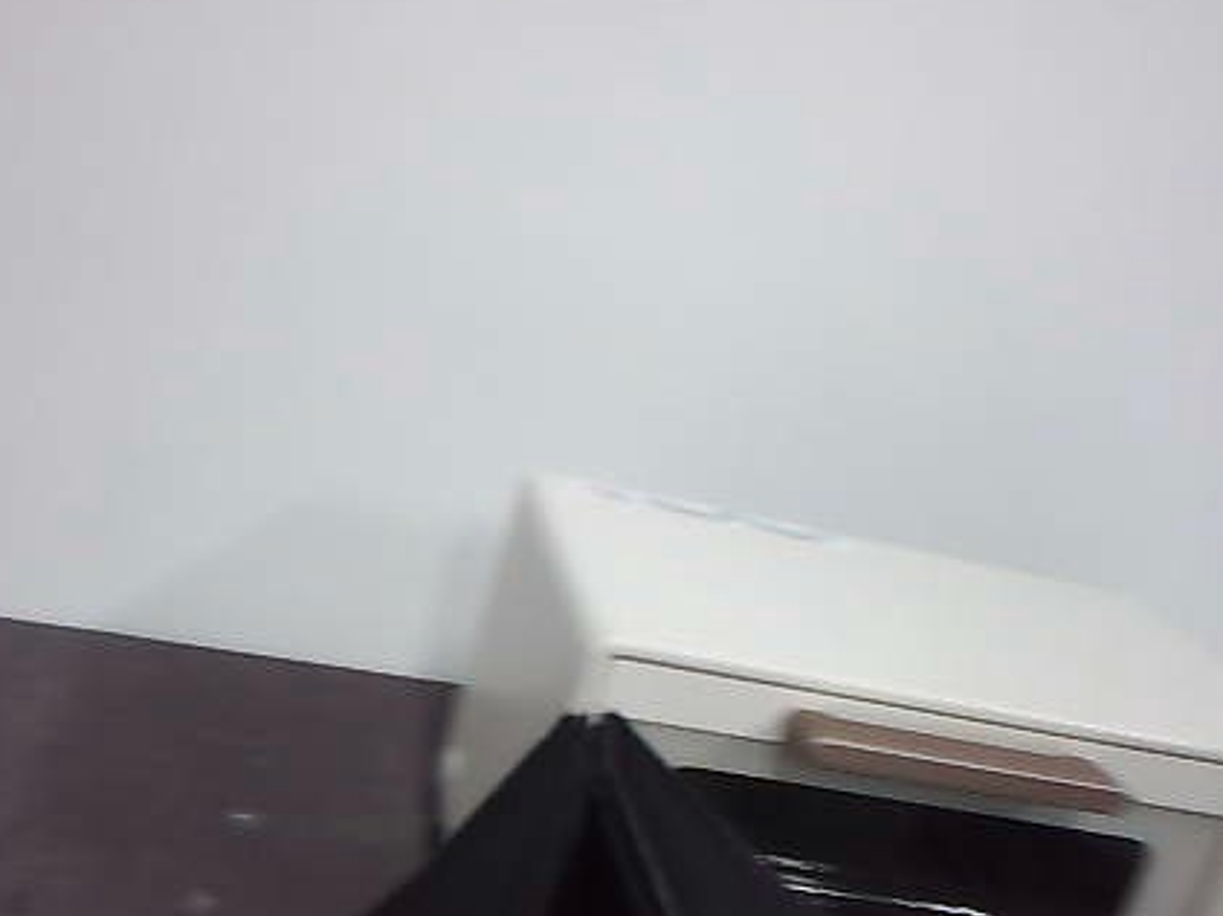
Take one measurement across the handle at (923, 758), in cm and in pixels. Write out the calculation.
Real size ≈ 13.0 cm
Edges: (790, 735), (1121, 792)
Size in pixels = √((1121 - 790)² + (792 - 735)²) = 336 px
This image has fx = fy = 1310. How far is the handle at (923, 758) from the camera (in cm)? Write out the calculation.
Depth = focal length × real size / size in pixels = 1310 × 13.0 / 336 = 50.7 cm
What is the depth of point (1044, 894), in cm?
55.0
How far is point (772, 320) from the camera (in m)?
0.839
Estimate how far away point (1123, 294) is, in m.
0.870
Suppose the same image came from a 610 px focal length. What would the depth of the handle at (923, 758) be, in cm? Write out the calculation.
Depth = focal length × real size / size in pixels = 610 × 13.0 / 336 = 23.6 cm
